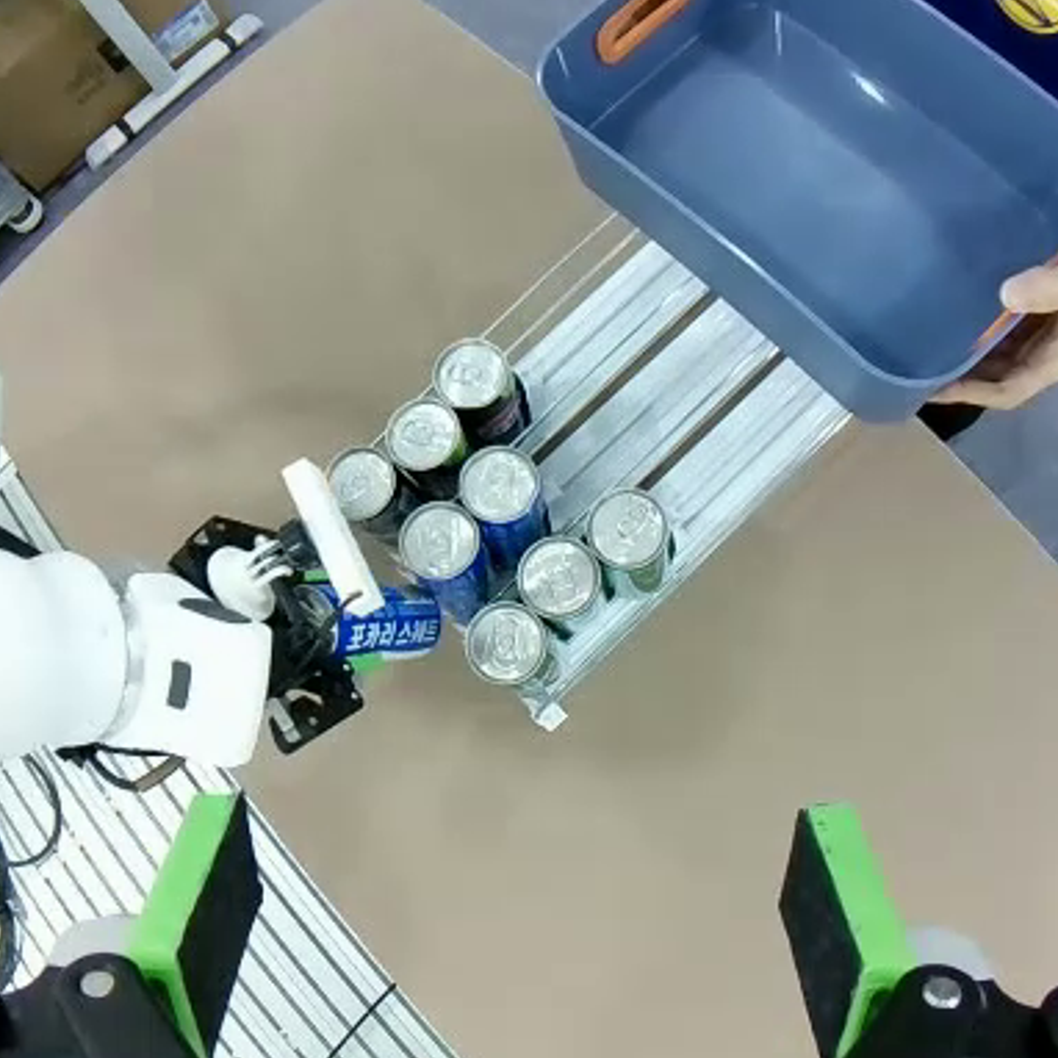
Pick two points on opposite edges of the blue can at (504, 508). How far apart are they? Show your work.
True size ≈ 4.4 cm
Edge pixels: (480, 520), (542, 490)
Size in pixels = √((542 − 480)² + (520 − 490)²) = 69 px
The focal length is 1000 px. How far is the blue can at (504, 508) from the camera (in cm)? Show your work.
Depth = focal length × true size ÷ size in pixels = 1000 × 4.4 ÷ 69 = 63.8 cm
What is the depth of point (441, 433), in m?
0.665
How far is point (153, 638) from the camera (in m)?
0.405
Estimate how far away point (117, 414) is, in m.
0.857
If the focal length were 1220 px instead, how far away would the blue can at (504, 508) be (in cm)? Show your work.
Depth = focal length × true size ÷ size in pixels = 1220 × 4.4 ÷ 69 = 77.8 cm
